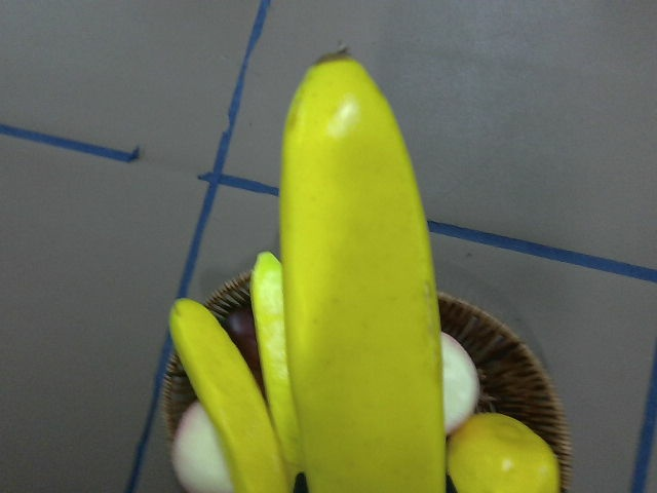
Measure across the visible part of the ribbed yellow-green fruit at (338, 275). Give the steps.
True span ≈ 3.9 cm
Edge pixels: (284, 278), (432, 271)
Span in pixels = sqrt((432 - 284)^2 + (278 - 271)^2) = 148 px
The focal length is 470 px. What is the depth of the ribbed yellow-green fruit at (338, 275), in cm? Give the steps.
Depth = focal length * true span / span in pixels = 470 * 3.9 / 148 = 12.4 cm
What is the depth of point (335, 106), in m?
0.121
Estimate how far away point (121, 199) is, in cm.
46.6
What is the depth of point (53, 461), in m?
0.444
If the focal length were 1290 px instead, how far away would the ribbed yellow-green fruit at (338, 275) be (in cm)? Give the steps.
Depth = focal length * true span / span in pixels = 1290 * 3.9 / 148 = 34.0 cm
